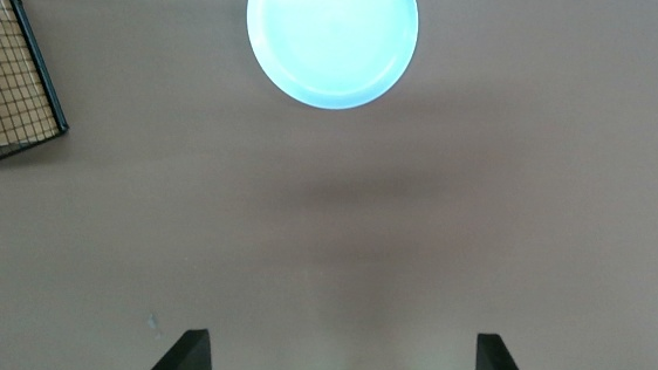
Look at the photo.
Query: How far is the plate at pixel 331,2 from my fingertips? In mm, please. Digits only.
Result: 420
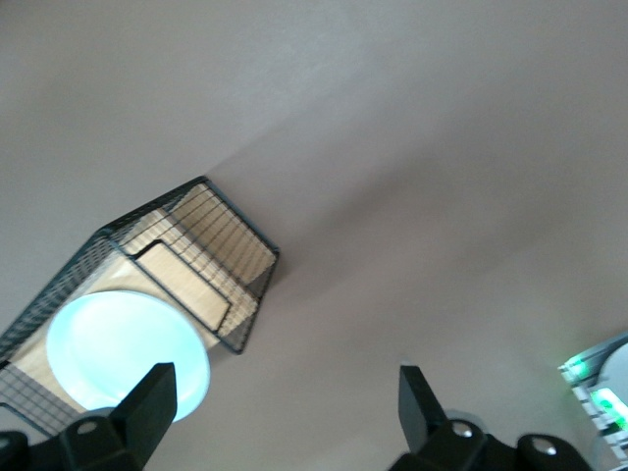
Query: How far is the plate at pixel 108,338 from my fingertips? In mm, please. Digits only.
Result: 360
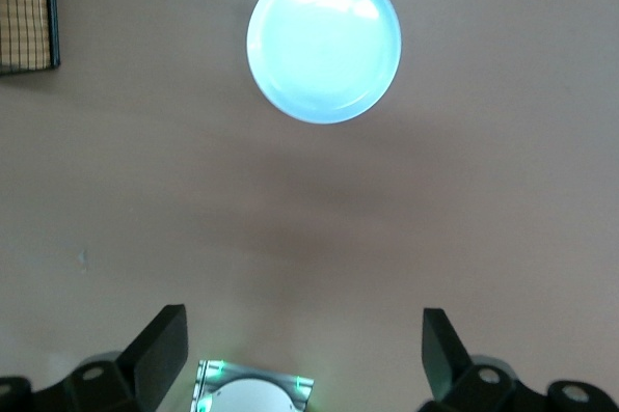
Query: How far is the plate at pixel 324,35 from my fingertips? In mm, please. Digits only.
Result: 401
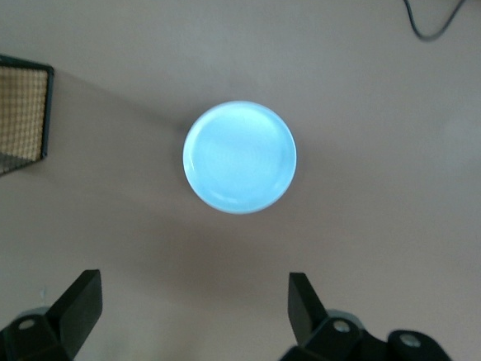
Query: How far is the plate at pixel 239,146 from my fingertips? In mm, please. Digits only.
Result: 381
